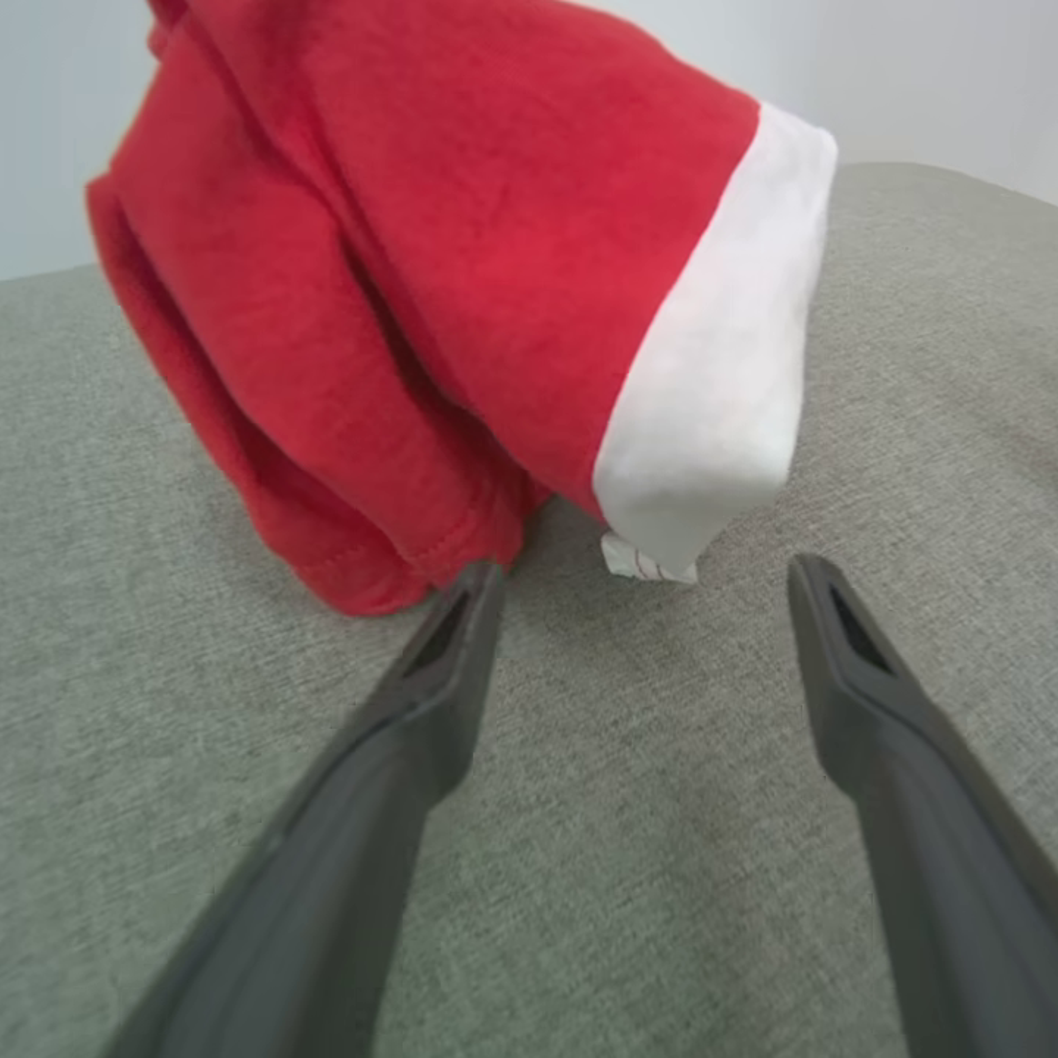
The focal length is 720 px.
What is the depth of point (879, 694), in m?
0.081
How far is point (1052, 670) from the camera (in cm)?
17.1
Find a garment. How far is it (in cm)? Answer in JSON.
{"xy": [465, 229], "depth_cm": 11.1}
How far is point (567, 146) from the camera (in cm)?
11.4
